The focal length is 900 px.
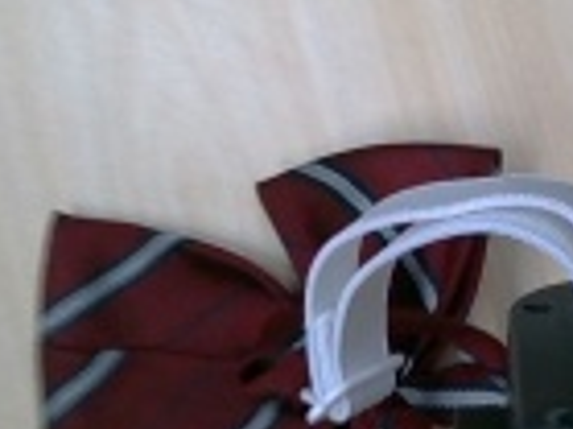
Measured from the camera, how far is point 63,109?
0.795ft

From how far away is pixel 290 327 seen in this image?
0.214 m

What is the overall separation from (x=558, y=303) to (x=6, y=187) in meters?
0.170

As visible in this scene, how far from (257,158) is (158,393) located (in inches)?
2.41

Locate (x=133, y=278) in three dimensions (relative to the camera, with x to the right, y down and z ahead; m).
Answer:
(-0.034, 0.016, 0.227)

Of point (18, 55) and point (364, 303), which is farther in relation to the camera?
point (18, 55)

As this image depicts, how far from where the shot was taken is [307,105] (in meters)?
0.224

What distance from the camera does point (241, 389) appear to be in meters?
0.218

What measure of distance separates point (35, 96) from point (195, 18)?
0.147 feet

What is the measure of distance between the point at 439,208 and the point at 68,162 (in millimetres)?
125

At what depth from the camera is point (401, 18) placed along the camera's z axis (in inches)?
8.62

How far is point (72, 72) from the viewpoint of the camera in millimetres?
242

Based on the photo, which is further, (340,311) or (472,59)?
(472,59)

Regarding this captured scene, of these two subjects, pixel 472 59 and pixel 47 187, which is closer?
pixel 472 59

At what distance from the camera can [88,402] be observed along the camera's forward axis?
0.230 meters

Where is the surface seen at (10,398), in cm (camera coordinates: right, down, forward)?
(-6.6, 4.6, 24.0)

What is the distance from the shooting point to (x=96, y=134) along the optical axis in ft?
0.785
